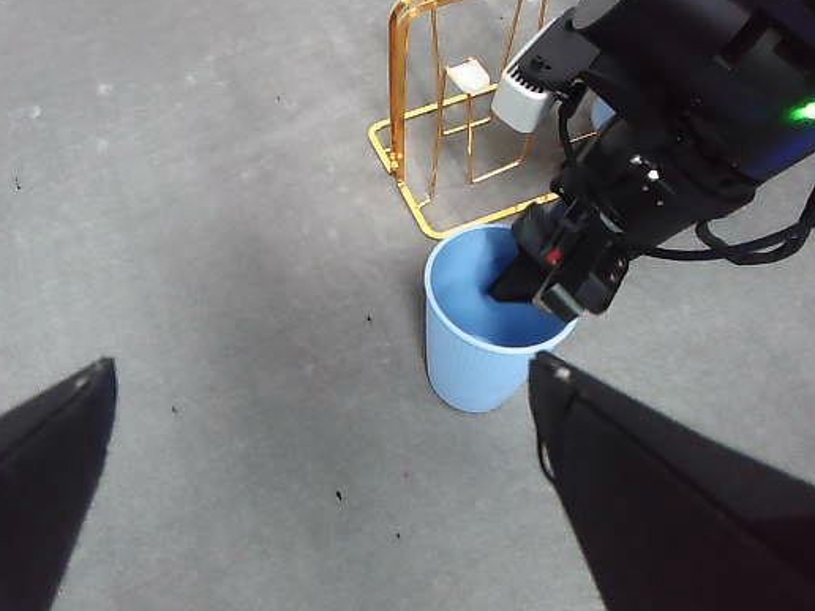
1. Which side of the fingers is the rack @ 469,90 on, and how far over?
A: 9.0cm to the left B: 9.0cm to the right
B
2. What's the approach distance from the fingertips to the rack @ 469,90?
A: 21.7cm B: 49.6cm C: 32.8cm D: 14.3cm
C
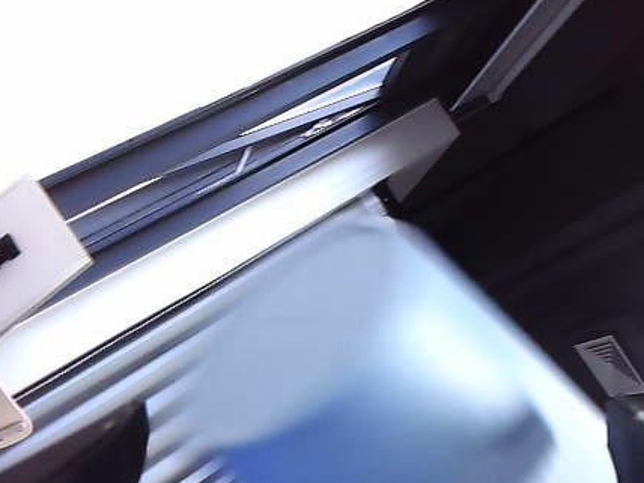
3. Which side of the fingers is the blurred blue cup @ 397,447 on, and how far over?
0.4cm to the right
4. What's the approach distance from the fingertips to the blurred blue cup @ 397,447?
1.2cm
